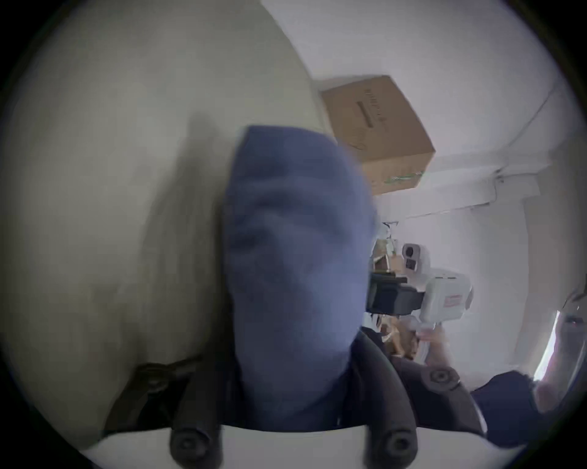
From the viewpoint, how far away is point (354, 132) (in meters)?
0.77

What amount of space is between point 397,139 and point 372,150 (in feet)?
0.49

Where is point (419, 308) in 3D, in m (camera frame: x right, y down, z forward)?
(0.177, 0.102, 0.189)

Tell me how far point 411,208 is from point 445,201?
71.1 centimetres

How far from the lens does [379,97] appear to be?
0.70m

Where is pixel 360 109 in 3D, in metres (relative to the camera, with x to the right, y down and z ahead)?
(0.371, -0.698, 0.752)

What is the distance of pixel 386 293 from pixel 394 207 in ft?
10.20

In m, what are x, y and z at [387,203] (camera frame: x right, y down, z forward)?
(1.679, -0.569, 2.802)

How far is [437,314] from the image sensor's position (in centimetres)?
17.4

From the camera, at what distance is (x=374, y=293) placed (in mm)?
198

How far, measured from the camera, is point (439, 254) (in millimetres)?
2355

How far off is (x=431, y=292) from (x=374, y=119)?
90.4cm

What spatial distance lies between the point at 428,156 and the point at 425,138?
8.9 centimetres

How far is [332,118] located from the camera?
81.9 centimetres

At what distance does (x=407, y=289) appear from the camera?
18.4cm

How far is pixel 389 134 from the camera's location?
0.69 m

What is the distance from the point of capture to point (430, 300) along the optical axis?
180mm
